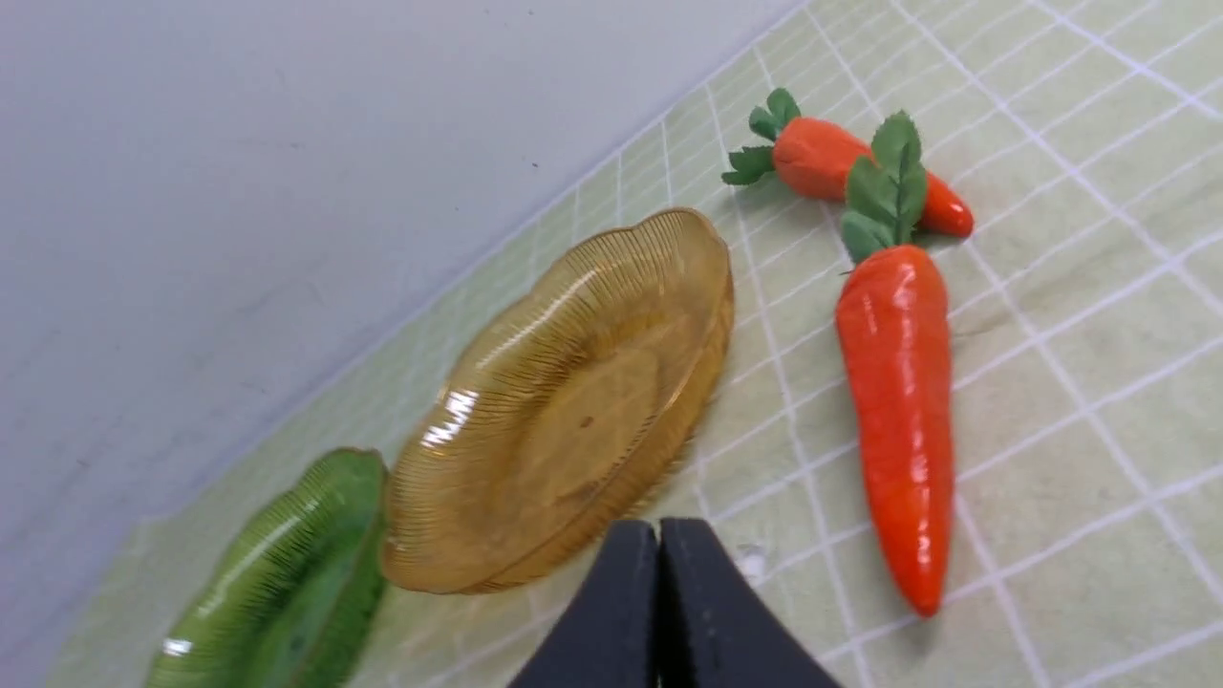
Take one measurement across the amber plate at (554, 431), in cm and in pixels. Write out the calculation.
Actual size: about 23.0 cm
Opposite edges: (388, 579), (729, 264)
Size in pixels = sqrt((729 - 388)^2 + (579 - 264)^2) = 464 px
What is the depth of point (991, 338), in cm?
31.5
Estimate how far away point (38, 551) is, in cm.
107.2
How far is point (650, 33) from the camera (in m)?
0.72
